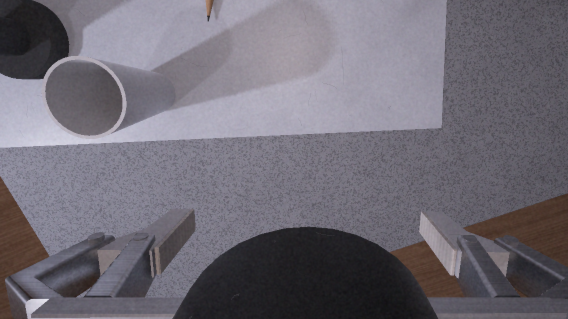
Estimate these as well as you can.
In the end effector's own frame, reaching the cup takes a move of 216 mm to the left, 48 mm up and 175 mm forward.
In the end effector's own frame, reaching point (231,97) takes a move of 97 mm to the left, 44 mm up and 228 mm forward.
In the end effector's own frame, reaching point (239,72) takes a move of 85 mm to the left, 74 mm up and 227 mm forward.
